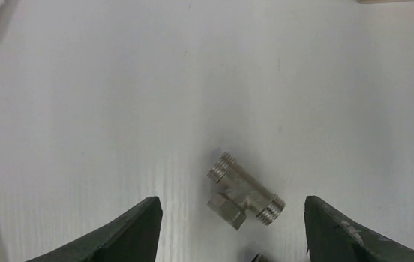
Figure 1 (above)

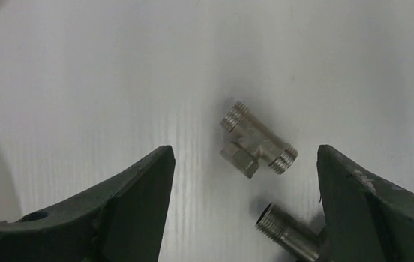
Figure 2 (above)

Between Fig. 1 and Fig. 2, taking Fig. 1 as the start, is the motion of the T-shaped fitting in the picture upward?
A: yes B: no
A
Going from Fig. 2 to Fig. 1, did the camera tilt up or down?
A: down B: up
B
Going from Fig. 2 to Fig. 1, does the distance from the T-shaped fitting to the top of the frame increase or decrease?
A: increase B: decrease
A
